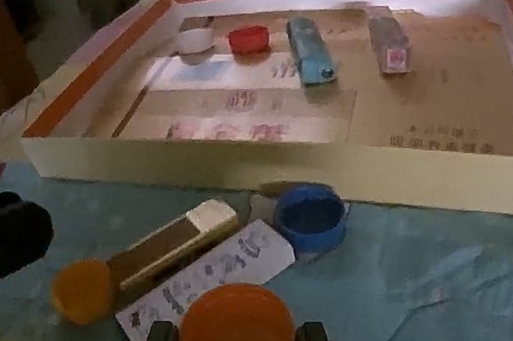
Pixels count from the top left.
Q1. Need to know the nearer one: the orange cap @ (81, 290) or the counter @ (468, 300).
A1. The counter, by the look of it.

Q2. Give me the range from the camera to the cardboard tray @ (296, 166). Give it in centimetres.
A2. About 21.6 cm from the camera.

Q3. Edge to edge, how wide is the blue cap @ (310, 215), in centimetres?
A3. My estimate is 3.0 cm.

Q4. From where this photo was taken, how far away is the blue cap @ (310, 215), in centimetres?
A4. Close to 20.6 cm.

